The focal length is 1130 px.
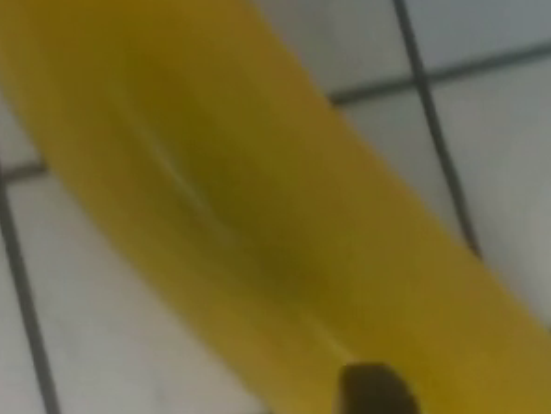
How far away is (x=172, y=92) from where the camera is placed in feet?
0.487

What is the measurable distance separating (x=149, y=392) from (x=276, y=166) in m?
0.055

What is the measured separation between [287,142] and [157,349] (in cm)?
5.2

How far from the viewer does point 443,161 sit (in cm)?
21.1

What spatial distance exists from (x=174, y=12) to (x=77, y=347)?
0.208ft

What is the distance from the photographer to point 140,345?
18.9cm

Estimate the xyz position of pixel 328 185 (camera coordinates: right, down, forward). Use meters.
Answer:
(0.007, -0.003, 0.156)

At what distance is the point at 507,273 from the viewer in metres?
0.209

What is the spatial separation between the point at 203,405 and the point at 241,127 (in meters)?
0.059

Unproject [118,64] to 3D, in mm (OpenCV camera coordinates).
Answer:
(-21, -19, 147)

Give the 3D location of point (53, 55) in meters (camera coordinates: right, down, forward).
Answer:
(-0.030, -0.020, 0.149)

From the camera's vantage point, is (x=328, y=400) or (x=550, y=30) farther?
(x=550, y=30)

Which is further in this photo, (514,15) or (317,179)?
(514,15)

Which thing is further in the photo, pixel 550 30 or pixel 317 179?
pixel 550 30

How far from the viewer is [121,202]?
0.154 m

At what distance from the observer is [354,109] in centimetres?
20.9

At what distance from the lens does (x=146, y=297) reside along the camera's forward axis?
191mm

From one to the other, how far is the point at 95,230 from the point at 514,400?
7.5 cm

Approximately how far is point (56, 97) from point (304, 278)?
4.1 cm

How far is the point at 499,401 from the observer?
6.38 inches

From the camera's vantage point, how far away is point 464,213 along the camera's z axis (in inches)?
8.27
